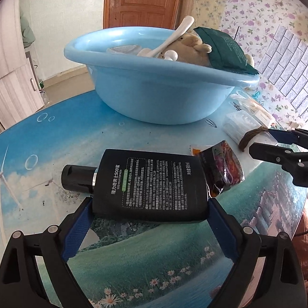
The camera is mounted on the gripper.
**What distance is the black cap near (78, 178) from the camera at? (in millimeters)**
Around 102mm.

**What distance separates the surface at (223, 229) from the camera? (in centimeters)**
The depth is 7.5cm.

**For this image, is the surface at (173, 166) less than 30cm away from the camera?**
yes

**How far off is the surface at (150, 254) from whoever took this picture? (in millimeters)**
96mm.

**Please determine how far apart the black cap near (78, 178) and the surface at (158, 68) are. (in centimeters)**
My estimate is 9.7cm.

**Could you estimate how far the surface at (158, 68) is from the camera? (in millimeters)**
I'd estimate 75mm.

